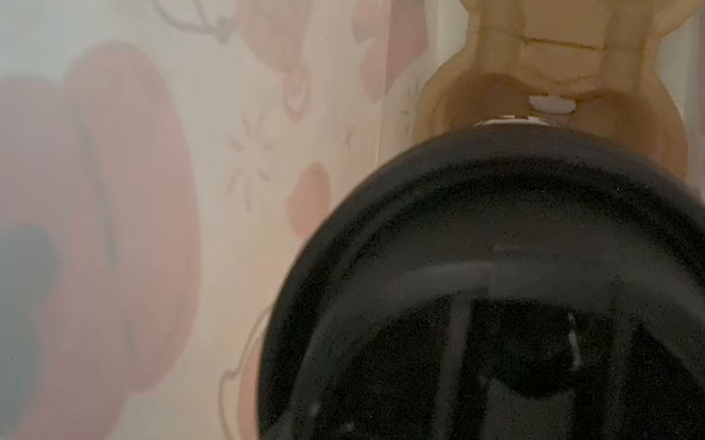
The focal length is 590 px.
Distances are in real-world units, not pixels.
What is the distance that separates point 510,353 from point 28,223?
0.216 ft

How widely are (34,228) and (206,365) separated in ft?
0.178

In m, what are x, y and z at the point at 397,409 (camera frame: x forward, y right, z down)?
(0.089, 0.007, 0.024)

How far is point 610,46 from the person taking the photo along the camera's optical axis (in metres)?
0.194

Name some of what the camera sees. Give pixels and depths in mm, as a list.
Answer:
- takeout coffee [521, 393]: 82 mm

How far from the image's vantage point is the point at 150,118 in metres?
0.109

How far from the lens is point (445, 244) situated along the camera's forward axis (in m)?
0.081

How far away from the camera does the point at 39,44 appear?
87 millimetres

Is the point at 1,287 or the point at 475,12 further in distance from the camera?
the point at 475,12

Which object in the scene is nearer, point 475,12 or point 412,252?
point 412,252

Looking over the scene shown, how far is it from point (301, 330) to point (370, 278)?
0.022 m

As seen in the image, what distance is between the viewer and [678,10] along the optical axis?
0.178m

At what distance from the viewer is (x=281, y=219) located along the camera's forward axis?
156mm

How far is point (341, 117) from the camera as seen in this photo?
180 millimetres

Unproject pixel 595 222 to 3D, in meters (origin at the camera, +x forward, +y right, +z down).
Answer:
(0.081, 0.035, 0.001)

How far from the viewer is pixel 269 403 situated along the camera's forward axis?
0.342ft

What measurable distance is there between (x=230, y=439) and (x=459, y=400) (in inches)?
3.18

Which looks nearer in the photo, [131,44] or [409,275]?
[409,275]
